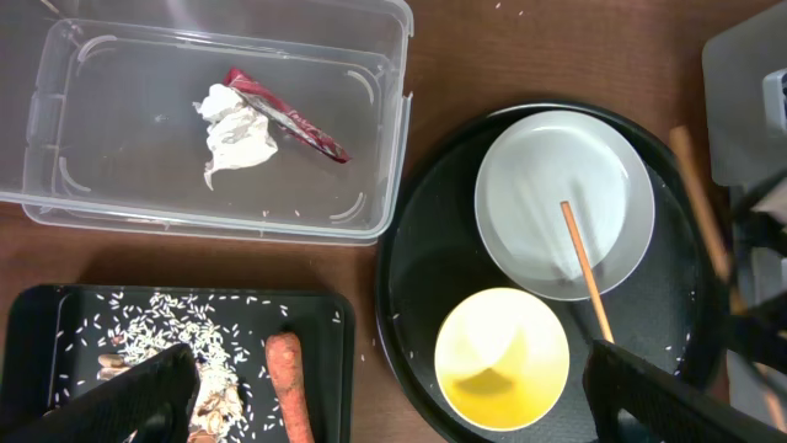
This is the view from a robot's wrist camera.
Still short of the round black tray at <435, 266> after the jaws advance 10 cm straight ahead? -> Yes.
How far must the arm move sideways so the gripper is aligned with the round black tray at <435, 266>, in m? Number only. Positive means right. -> 0.041
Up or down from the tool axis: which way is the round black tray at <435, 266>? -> down
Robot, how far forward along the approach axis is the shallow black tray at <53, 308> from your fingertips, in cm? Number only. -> 20.0
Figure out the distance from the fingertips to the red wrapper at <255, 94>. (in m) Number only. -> 0.323
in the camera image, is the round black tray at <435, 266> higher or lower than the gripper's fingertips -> Higher.
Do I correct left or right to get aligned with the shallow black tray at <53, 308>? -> left
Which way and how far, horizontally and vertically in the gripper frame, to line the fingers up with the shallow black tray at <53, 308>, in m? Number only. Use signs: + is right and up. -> -0.291, -0.143
